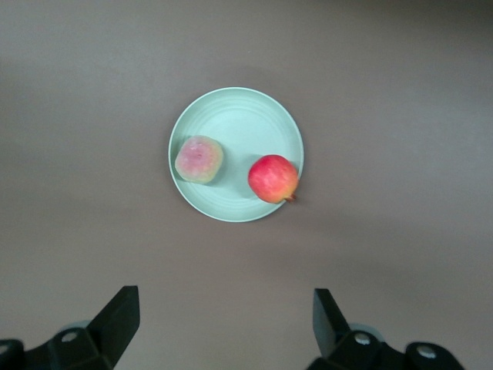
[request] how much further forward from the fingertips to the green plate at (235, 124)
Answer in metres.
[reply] 0.365 metres
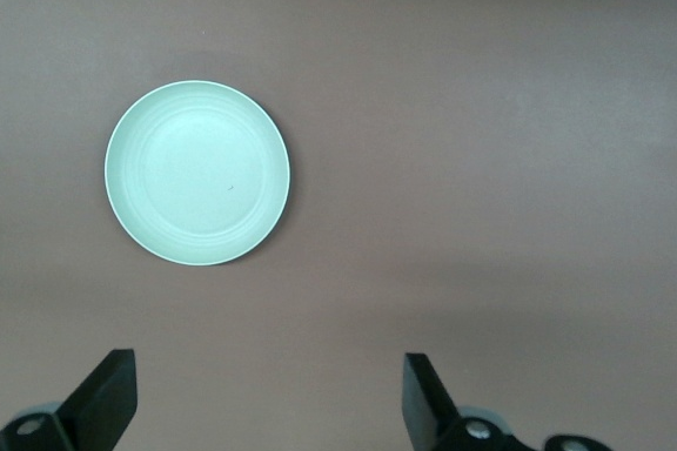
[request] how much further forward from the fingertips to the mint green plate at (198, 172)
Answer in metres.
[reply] 0.419 metres
